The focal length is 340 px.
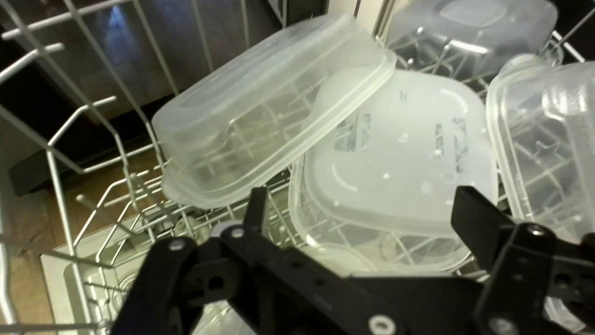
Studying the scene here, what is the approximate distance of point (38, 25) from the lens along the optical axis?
0.239 metres

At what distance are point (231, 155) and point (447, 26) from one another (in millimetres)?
253

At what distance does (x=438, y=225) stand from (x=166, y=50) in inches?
42.27

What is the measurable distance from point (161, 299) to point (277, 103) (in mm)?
183

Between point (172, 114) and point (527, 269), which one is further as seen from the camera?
point (172, 114)

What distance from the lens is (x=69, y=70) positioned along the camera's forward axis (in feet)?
3.400

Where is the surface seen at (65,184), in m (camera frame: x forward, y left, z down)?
(0.870, 0.595, 0.041)

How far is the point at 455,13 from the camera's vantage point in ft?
1.131

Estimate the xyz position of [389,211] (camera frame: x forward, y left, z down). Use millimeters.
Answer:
(226, -60, 29)

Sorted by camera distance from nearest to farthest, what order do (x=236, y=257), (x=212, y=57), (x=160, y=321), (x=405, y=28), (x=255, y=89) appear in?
(x=160, y=321)
(x=236, y=257)
(x=255, y=89)
(x=405, y=28)
(x=212, y=57)

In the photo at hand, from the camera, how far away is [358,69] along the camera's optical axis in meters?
0.276

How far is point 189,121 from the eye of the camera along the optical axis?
229 millimetres

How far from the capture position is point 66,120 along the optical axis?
70.0 centimetres

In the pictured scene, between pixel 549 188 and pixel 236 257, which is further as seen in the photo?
pixel 549 188

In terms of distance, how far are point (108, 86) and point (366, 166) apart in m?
1.024

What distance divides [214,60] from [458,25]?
2.810ft

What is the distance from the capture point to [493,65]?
0.323 metres

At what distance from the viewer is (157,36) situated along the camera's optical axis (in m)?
1.096

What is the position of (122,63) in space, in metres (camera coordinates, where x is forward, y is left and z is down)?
(1.042, 0.541, -0.319)

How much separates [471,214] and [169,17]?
1218mm

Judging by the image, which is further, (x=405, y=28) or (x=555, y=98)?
(x=405, y=28)

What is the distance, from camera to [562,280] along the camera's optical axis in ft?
0.374

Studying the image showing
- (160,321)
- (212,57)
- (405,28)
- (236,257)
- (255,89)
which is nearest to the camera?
(160,321)
